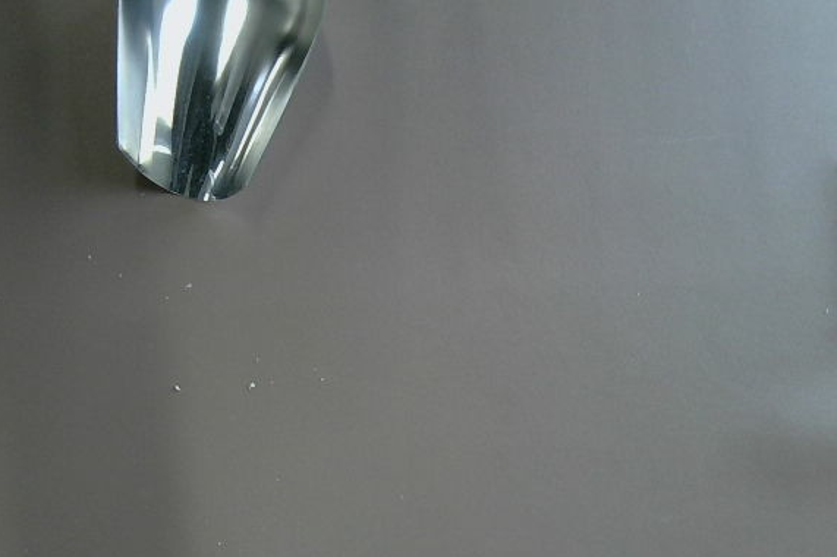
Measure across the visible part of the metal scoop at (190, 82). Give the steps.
Real size ≈ 8.8 cm
Endpoints: (118, 82), (295, 82)
Size in pixels = 295 − 118 = 177 px
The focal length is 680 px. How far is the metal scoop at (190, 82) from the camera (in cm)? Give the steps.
Depth = focal length × real size ÷ size in pixels = 680 × 8.8 ÷ 177 = 33.8 cm
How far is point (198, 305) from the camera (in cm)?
36.5
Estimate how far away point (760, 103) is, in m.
0.387
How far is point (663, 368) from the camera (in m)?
0.386
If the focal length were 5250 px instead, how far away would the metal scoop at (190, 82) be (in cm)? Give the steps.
Depth = focal length × real size ÷ size in pixels = 5250 × 8.8 ÷ 177 = 261.0 cm
